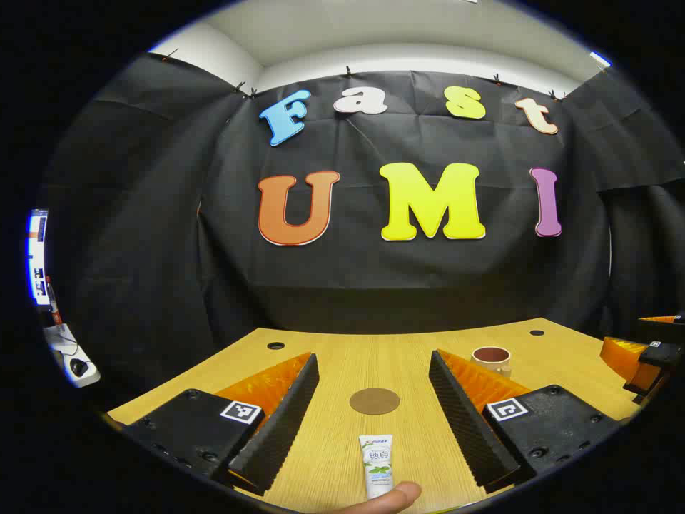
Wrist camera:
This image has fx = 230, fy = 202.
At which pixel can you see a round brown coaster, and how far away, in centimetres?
[374, 401], 33.4 centimetres

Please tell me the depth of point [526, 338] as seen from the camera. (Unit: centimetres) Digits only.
47.0

